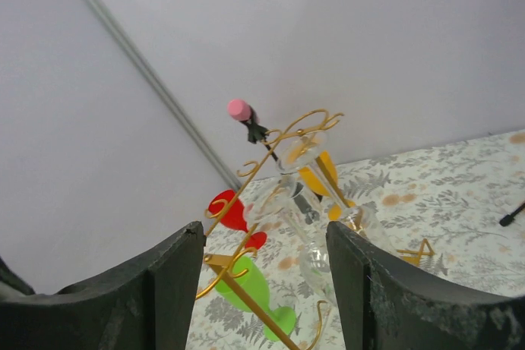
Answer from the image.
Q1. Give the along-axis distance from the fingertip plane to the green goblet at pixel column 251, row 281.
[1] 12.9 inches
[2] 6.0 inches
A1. 2

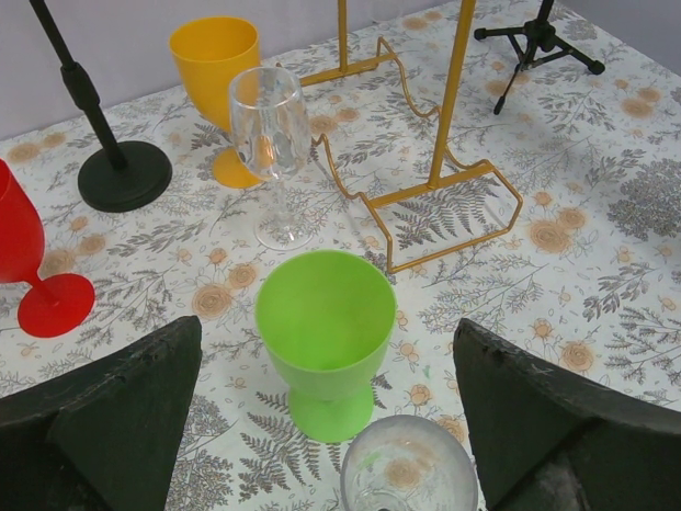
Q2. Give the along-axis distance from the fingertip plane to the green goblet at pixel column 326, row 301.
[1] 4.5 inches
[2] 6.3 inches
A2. 1

